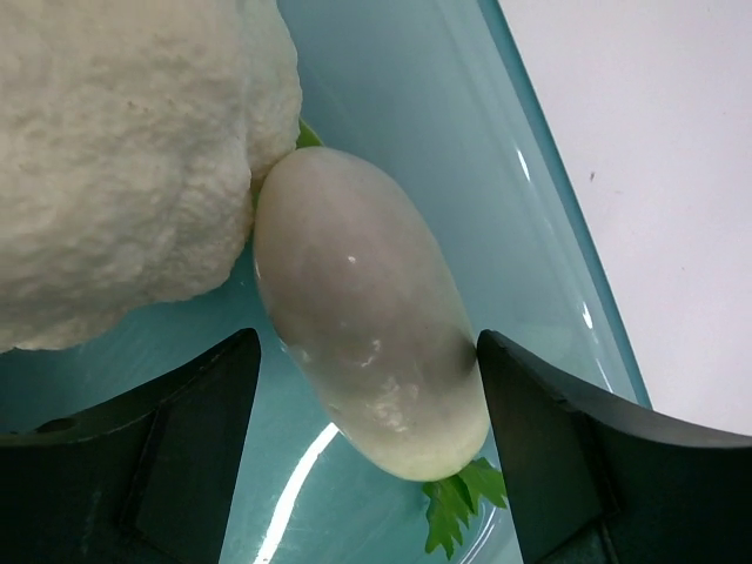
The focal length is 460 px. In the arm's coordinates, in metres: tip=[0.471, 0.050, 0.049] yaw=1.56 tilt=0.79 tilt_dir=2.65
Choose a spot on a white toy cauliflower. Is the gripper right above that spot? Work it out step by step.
White toy cauliflower: pixel (145, 108)
Where the gripper would land: (371, 345)
Offset right in the image ≈ -0.061 m
Offset up in the image ≈ 0.061 m
Image right, in the arm's axes = (cos(yaw), sin(yaw)) = (cos(1.56), sin(1.56)) = (0.011, 1.000)
Image up, in the arm's axes = (-sin(yaw), cos(yaw)) = (-1.000, 0.011)
Move = offset right × image right + offset up × image up = -0.061 × (0.011, 1.000) + 0.061 × (-1.000, 0.011) = (-0.062, -0.060) m
Goal = tip + move = (0.471, 0.050) + (-0.062, -0.060) = (0.409, -0.010) m
Distance to move = √((-0.062)² + (-0.060)²) = 0.086 m
Lined up (within 0.02 m)? 0.086 ≥ 0.02, so no
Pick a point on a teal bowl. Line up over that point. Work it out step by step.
Teal bowl: pixel (416, 87)
Where the gripper would land: (371, 345)
Offset right in the image ≈ 0.036 m
Offset up in the image ≈ 0.090 m
Image right, in the arm's axes = (cos(yaw), sin(yaw)) = (cos(1.56), sin(1.56)) = (0.011, 1.000)
Image up, in the arm's axes = (-sin(yaw), cos(yaw)) = (-1.000, 0.011)
Move = offset right × image right + offset up × image up = 0.036 × (0.011, 1.000) + 0.090 × (-1.000, 0.011) = (-0.090, 0.037) m
Goal = tip + move = (0.471, 0.050) + (-0.090, 0.037) = (0.381, 0.087) m
Distance to move = √((-0.090)² + 0.037²) = 0.097 m
Already lined up (within 0.02 m)? 0.097 ≥ 0.02, so no
